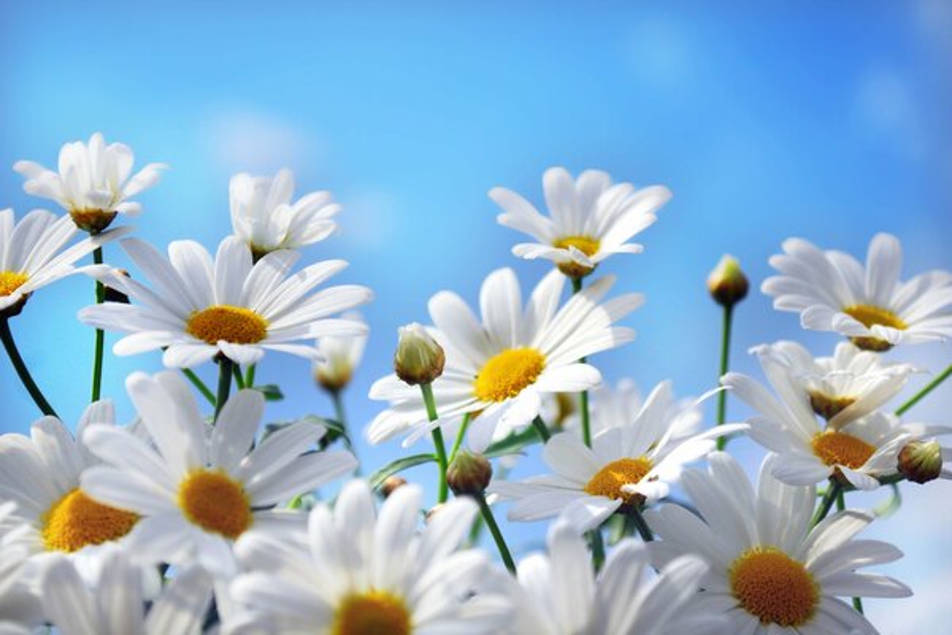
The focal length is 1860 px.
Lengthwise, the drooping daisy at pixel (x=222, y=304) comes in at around 5.4 cm.
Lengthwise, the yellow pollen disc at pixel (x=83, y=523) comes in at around 1.6 cm.
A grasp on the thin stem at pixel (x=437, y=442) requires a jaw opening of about 0.2 cm.
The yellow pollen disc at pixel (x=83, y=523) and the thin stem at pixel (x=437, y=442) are 7.8 cm apart.
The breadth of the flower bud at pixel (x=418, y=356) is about 1.0 cm.
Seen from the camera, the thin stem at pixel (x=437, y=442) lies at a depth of 37.0 cm.
